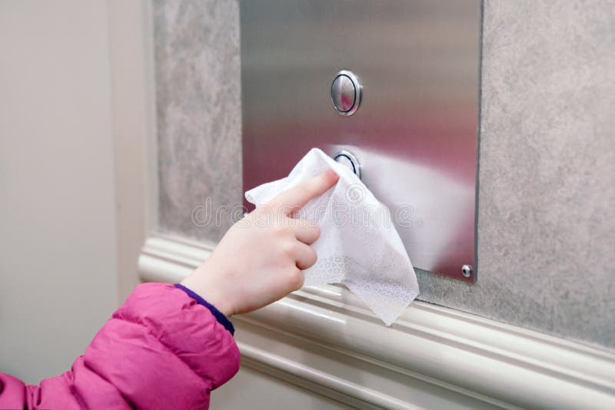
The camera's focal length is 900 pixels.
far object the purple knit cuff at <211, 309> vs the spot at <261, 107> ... the spot at <261, 107>
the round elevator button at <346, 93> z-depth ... 30.2 inches
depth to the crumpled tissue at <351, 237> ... 29.5 inches
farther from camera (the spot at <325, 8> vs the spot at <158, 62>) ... the spot at <158, 62>
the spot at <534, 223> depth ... 26.5 inches
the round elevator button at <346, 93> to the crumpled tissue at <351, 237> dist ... 4.8 inches
